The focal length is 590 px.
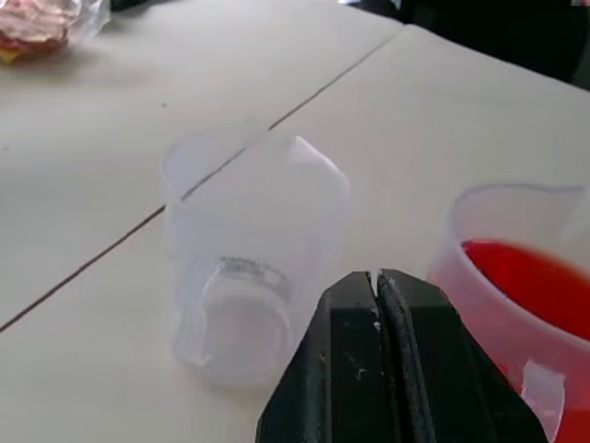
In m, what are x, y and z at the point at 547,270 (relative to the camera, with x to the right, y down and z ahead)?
(0.099, 0.019, 0.225)

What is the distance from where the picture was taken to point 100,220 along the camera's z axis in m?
0.318

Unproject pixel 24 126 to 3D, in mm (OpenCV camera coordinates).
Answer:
(-174, -62, 388)

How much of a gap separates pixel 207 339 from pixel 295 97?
289 millimetres

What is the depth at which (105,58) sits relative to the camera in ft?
1.580

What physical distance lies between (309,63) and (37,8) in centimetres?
22.8

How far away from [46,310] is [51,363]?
30 mm

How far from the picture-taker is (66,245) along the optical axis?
297mm

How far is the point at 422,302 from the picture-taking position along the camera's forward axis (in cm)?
7.8

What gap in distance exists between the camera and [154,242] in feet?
1.025

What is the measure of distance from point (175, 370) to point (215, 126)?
225 millimetres

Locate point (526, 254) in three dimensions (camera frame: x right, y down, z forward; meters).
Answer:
(0.092, 0.013, 0.229)

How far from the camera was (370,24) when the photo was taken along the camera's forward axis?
65.6 centimetres

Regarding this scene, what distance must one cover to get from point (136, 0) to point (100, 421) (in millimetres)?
456

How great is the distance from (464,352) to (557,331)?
108 millimetres

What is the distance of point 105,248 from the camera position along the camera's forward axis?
301 millimetres

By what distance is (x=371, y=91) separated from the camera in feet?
1.719

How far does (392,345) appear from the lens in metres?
0.073
